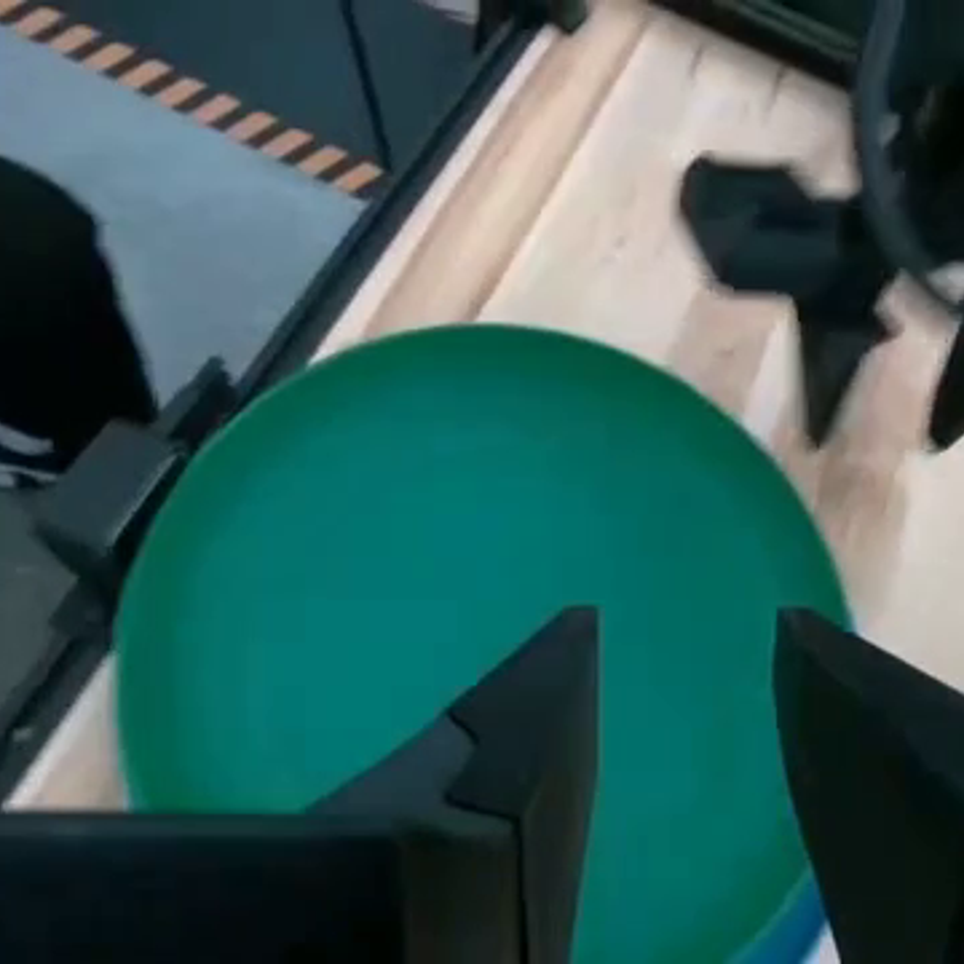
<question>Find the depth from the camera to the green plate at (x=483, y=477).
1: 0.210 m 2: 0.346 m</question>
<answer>2</answer>
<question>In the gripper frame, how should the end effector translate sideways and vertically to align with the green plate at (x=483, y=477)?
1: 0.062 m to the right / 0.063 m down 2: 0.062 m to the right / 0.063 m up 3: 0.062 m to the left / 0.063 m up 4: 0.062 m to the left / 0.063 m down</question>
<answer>4</answer>
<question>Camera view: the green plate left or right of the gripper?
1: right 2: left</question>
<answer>2</answer>
